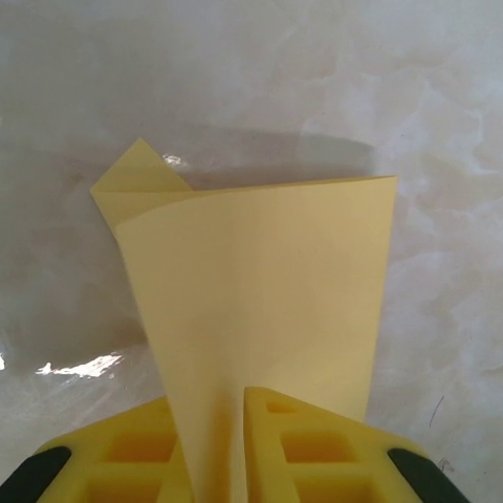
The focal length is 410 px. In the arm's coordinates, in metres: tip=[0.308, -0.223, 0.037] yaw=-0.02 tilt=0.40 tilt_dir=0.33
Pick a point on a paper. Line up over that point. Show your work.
Paper: pixel (258, 282)
Spot straight below the gripper: (197, 351)
Error right in the image ≈ 0.016 m
Error up in the image ≈ 0.020 m
Image right, in the arm's axes = (cos(yaw), sin(yaw)) = (cos(-0.02), sin(-0.02)) = (1.000, -0.020)
Image up, in the arm's axes = (-sin(yaw), cos(yaw)) = (0.020, 1.000)
Move = error right * image right + error up * image up = 0.016 * (1.000, -0.020) + 0.020 * (0.020, 1.000) = (0.016, 0.020) m
New position = tip + move = (0.308, -0.223) + (0.016, 0.020) = (0.324, -0.203) m
Length of the move = sqrt(0.016^2 + 0.020^2) = 0.026 m
Lined up to begin with (within 0.02 m)? 0.026 >= 0.02, so no
